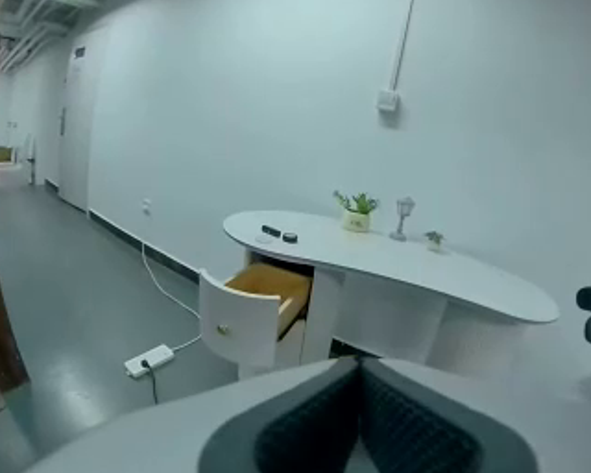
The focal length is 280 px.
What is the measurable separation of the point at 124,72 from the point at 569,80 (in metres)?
3.268

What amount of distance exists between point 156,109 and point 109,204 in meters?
1.192

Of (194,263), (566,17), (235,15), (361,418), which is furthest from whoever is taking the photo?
(194,263)

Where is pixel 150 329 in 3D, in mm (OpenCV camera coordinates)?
(-833, 525, 1534)

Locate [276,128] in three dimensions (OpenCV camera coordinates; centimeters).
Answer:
(-12.0, -58.9, 148.4)

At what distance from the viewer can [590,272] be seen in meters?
0.792

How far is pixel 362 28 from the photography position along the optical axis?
3.713 ft

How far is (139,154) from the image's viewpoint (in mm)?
2243

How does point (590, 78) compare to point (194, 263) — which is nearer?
point (590, 78)

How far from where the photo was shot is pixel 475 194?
1019mm

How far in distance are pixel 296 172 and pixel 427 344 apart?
3.615ft

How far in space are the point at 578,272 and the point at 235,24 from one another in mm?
2329

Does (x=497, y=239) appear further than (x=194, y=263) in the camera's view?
No

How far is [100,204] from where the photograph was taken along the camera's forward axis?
110.46 inches

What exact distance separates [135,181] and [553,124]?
2886 millimetres

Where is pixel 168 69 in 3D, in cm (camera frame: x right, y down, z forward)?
(-100.9, -123.5, 190.6)

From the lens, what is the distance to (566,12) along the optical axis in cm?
62.8

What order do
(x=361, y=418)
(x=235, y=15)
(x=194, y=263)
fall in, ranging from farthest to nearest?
(x=194, y=263)
(x=235, y=15)
(x=361, y=418)

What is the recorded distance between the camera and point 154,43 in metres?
1.984

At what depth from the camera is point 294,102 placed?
55.00 inches

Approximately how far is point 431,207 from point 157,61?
2.304 meters

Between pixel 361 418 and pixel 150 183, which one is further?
pixel 150 183

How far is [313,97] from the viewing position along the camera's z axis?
133.5 centimetres
